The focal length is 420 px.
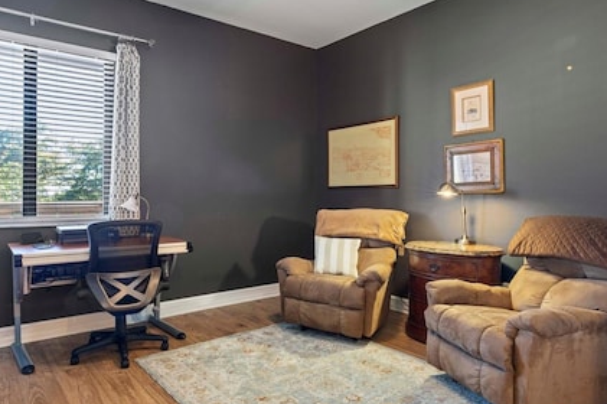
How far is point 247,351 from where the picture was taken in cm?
298

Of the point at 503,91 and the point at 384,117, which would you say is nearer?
the point at 503,91

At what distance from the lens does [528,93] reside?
10.4ft

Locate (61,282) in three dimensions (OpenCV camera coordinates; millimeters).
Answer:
(-1768, 582, 3025)

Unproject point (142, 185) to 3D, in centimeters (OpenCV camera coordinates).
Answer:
(-144, -15, 369)

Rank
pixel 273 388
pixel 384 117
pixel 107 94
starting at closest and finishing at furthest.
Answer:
pixel 273 388 < pixel 107 94 < pixel 384 117

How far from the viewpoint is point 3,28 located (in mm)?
3032

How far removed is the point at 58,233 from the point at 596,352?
11.3ft

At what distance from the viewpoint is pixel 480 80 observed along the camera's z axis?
3.45m

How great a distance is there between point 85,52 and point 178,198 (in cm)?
144

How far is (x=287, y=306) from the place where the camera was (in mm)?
3390

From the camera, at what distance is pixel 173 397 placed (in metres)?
2.32

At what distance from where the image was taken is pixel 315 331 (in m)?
3.39

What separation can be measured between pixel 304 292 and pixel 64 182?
6.98 feet

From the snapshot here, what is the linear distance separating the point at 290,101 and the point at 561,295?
3.32 m

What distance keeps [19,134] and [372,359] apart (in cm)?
308

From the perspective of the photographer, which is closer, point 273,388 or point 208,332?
point 273,388

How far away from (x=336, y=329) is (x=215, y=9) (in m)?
3.05

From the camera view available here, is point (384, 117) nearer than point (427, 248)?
No

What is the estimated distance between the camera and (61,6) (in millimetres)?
3272

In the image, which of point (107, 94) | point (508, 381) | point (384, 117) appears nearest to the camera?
point (508, 381)

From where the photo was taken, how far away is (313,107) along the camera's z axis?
4.97 meters

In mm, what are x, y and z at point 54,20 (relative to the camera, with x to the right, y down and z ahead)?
(-1941, -1408, 3196)
